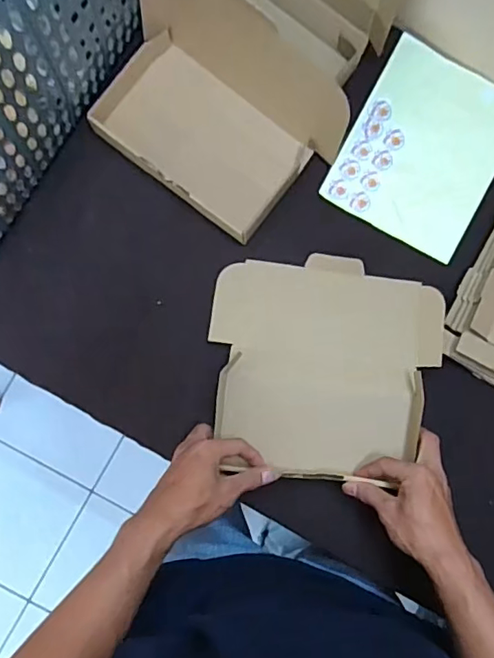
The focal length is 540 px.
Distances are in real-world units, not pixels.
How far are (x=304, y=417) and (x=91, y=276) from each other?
278mm

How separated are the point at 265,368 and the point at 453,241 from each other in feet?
0.835

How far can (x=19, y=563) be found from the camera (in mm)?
1299

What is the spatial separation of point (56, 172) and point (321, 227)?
0.948ft

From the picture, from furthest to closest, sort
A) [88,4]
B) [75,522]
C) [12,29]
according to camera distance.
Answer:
[75,522] → [88,4] → [12,29]

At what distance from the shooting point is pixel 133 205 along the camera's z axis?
2.059ft

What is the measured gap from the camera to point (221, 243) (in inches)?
24.20

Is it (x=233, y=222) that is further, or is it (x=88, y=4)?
(x=233, y=222)

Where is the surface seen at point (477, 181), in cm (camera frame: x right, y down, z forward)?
(26.0, -16.2, 62.3)

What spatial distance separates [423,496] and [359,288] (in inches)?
9.40

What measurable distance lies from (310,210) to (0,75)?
30.3 cm

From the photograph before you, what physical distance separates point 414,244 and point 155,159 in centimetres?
29.3

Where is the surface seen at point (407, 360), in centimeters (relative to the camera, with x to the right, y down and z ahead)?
(17.2, 3.5, 56.7)

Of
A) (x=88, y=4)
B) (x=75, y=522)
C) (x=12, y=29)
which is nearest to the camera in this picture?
(x=12, y=29)

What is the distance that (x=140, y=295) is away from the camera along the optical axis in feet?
2.037

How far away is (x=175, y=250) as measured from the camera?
62.0 cm

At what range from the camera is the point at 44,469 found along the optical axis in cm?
135.2

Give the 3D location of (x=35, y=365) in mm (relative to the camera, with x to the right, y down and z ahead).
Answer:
(-230, 45, 627)

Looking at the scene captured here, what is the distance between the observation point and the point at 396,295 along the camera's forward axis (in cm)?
59.4

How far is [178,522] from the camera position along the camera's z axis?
1.459ft

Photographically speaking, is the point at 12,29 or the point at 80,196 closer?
the point at 12,29

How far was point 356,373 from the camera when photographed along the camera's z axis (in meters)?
0.579

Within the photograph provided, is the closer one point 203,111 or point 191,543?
point 191,543
